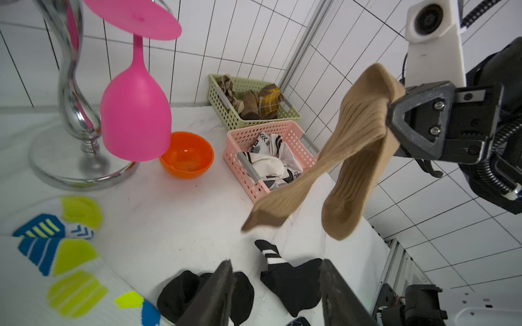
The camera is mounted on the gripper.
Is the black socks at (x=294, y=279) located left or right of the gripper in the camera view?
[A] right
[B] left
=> [A] right
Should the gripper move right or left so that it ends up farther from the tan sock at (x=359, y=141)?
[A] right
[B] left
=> [B] left
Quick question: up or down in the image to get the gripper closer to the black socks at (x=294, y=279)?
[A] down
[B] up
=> [A] down
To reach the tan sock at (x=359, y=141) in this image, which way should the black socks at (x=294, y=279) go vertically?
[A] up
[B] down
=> [A] up
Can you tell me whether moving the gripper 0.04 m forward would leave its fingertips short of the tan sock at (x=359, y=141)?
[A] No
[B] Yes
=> [B] Yes
